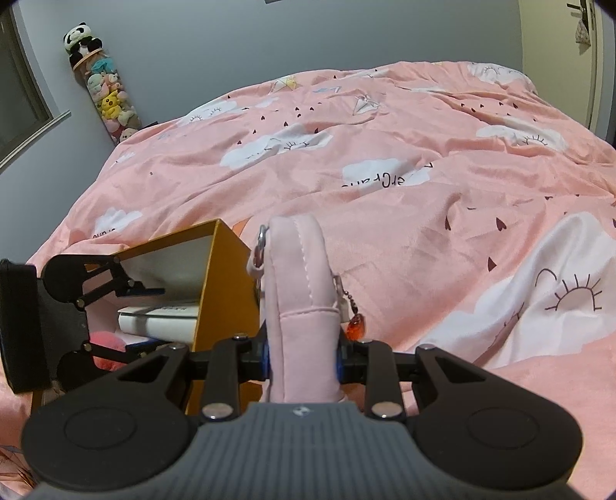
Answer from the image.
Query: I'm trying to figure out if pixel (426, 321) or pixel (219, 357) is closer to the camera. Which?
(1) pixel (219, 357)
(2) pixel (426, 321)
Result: 1
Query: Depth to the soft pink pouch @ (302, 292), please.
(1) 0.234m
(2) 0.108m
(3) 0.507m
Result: 2
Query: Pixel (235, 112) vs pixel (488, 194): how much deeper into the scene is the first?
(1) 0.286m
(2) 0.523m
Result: 2
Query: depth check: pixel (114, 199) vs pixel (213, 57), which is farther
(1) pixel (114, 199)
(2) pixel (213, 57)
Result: 2
